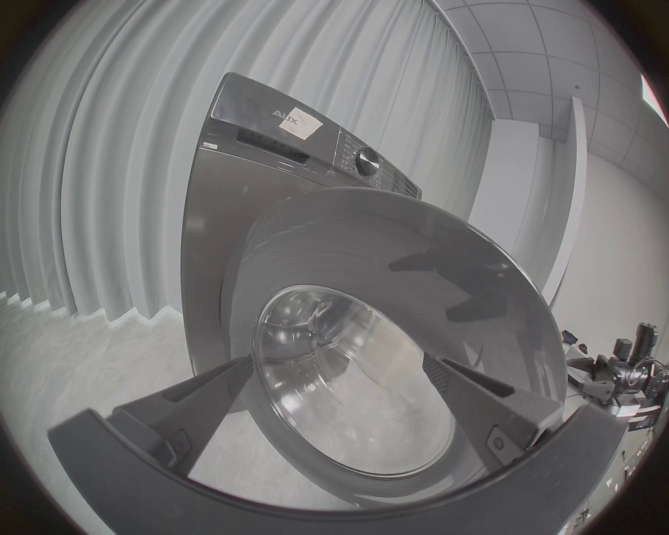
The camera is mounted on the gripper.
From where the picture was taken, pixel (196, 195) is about 210 mm away.
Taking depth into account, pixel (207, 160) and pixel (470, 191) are 2475 mm apart.
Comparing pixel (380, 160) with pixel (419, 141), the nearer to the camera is pixel (380, 160).
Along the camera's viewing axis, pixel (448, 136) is 1166 mm out.
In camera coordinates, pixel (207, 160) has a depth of 198 mm.
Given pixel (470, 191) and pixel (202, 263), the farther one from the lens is pixel (470, 191).
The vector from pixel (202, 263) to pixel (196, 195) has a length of 106 mm.
